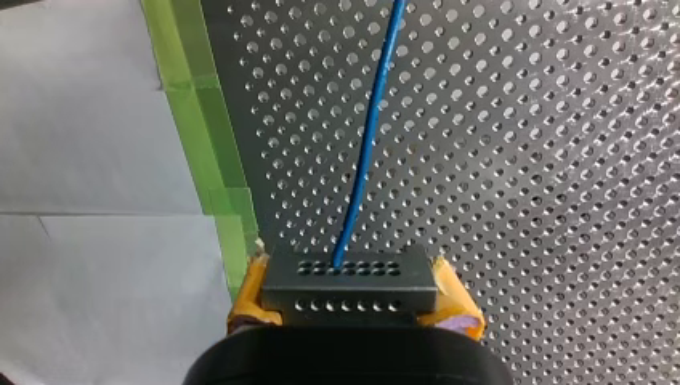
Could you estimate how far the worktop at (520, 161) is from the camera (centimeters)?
40.7
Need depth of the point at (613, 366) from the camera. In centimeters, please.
48.0
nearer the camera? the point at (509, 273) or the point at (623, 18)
point at (623, 18)
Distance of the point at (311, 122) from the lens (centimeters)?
41.4
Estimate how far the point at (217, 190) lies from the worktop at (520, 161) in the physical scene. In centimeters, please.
27.1
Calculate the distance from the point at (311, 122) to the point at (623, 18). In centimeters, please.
24.9
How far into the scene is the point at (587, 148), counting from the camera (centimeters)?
39.7
